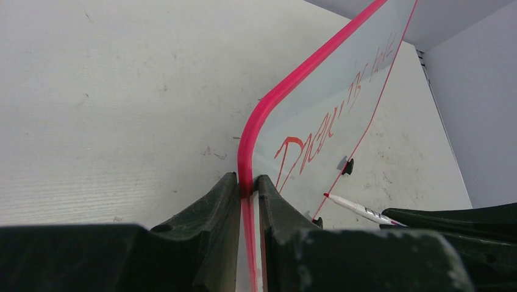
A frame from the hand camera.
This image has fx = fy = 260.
With respect to the gripper tips, the lateral displacement of the marker is 5 in right.
